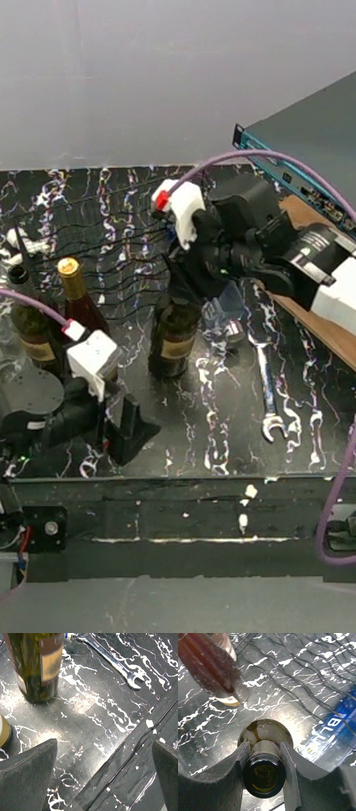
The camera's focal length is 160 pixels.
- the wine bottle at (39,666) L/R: left
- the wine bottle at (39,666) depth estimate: 21.9 centimetres
